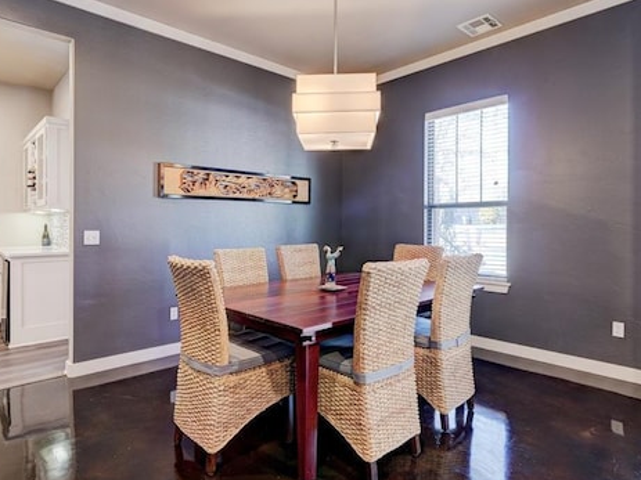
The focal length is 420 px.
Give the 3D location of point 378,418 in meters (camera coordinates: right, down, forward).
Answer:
(0.27, 0.83, 1.97)

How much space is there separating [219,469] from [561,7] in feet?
13.6

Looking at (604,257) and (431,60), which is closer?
(604,257)

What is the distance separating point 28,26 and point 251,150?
2108 millimetres

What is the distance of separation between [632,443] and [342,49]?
12.6 feet

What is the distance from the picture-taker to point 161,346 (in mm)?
3804

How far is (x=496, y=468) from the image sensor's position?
210cm

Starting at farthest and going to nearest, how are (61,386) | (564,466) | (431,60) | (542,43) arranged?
(431,60) → (542,43) → (61,386) → (564,466)

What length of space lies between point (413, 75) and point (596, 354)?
3.21 m

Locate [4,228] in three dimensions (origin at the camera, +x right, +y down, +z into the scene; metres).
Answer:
(-3.99, -0.14, 5.16)

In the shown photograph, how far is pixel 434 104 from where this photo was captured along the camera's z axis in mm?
4388

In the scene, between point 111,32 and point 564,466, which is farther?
point 111,32

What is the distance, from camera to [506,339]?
3.90 meters

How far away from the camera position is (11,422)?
2491 mm

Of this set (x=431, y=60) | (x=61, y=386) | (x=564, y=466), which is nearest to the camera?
(x=564, y=466)

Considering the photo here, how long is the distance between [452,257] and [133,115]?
114 inches

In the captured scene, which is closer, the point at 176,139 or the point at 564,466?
the point at 564,466

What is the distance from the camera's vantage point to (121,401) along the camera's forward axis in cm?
282

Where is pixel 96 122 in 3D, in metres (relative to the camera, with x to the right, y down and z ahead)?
(-1.84, -0.96, 3.34)

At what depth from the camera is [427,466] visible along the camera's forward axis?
6.92 ft

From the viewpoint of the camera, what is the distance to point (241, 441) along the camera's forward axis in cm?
233

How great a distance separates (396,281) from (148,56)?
10.2ft

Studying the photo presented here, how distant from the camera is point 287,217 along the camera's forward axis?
4.79 metres
